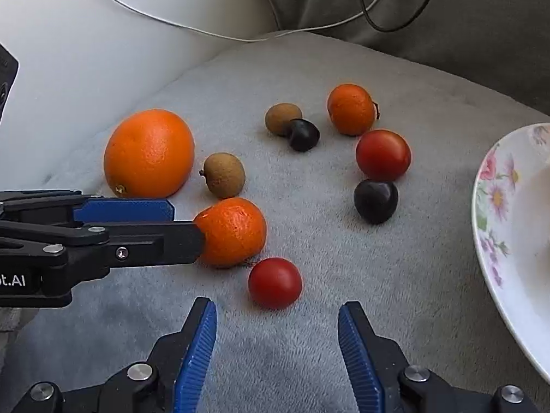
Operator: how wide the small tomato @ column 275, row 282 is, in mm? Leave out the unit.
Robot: 26
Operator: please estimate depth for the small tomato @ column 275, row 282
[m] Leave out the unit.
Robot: 0.15
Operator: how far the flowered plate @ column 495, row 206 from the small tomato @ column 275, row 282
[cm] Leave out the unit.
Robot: 11
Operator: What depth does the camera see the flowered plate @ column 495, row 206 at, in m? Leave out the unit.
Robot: 0.14
